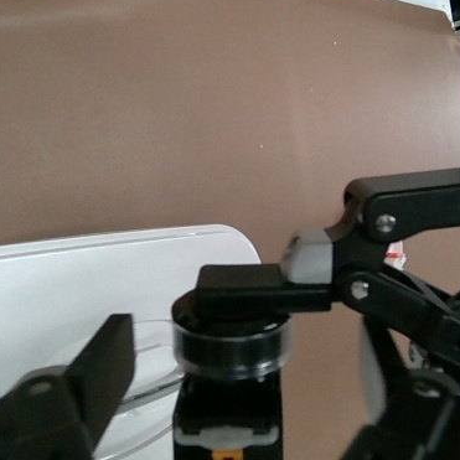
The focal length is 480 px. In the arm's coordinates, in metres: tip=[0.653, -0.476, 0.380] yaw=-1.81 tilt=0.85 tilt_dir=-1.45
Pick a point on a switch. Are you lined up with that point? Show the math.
Switch: pixel (228, 361)
Spot straight below the gripper: (14, 306)
Offset right in the picture ≈ -0.022 m (as if seen from straight overhead; perspective puts the point's pixel right of the landing spot)
Offset up in the picture ≈ 0.003 m
Picture right, in the arm's axes = (cos(yaw), sin(yaw)) = (cos(-1.81), sin(-1.81)) = (-0.237, -0.972)
Picture up, in the arm's axes = (-sin(yaw), cos(yaw)) = (0.972, -0.237)
Move = offset right × picture right + offset up × picture up = -0.022 × (-0.237, -0.972) + 0.003 × (0.972, -0.237) = (0.008, 0.021) m
New position = tip + move = (0.653, -0.476) + (0.008, 0.021) = (0.661, -0.455) m
Distance to move = √(0.008² + 0.021²) = 0.022 m
Lined up (within 0.02 m)? 0.022 ≥ 0.02, so no
